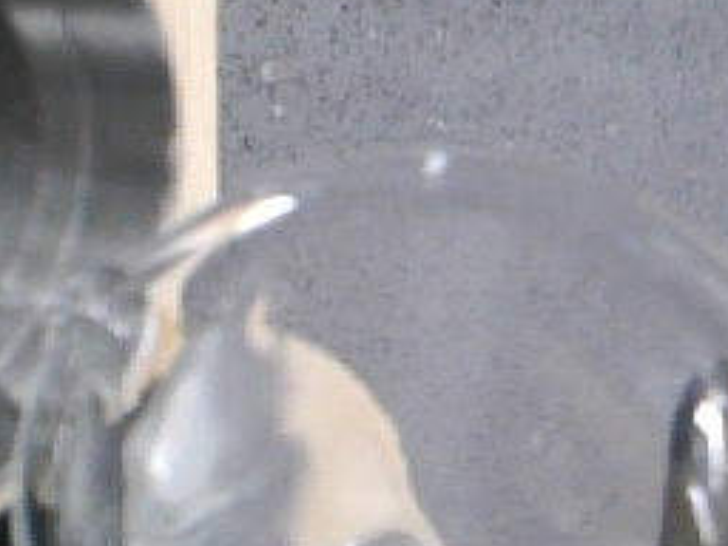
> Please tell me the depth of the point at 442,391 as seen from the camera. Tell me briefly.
The point at 442,391 has a depth from the camera of 4.4 in.
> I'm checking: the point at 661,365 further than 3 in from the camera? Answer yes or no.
Yes
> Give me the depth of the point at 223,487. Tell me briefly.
The point at 223,487 sits 4.3 in from the camera.
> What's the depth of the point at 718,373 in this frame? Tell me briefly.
The point at 718,373 has a depth from the camera of 4.0 in.
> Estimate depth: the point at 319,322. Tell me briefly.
Seen from the camera, the point at 319,322 lies at a depth of 4.3 in.
